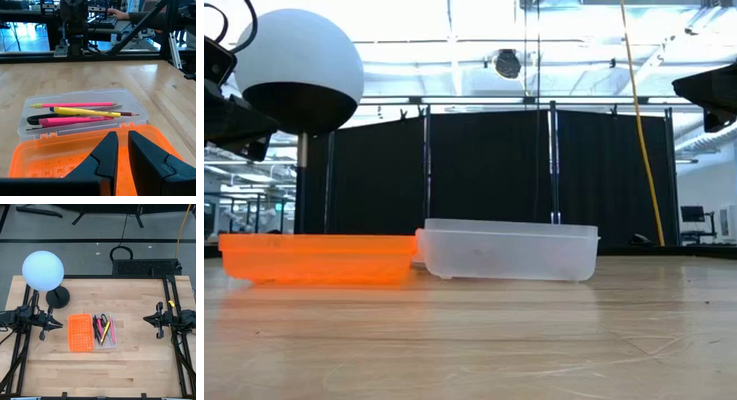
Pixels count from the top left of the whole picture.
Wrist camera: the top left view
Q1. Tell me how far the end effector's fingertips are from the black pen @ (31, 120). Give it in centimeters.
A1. About 27.4 centimeters.

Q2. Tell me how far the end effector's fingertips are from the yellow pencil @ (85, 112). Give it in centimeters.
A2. About 26.0 centimeters.

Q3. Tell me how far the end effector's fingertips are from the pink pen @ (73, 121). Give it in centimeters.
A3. About 23.7 centimeters.

